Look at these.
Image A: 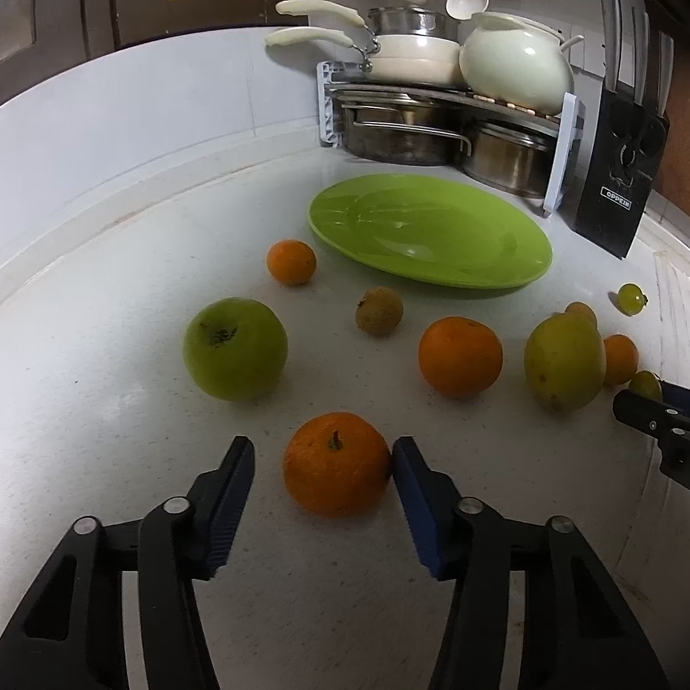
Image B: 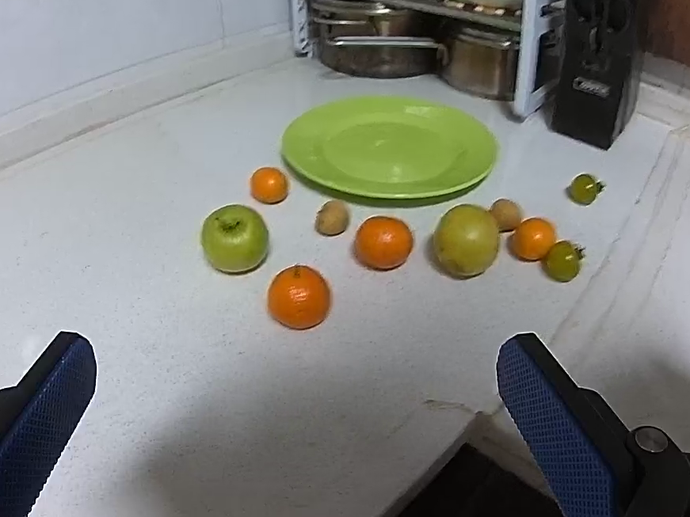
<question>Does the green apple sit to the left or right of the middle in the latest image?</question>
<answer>Left.</answer>
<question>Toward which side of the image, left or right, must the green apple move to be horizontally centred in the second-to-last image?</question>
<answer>Right.</answer>
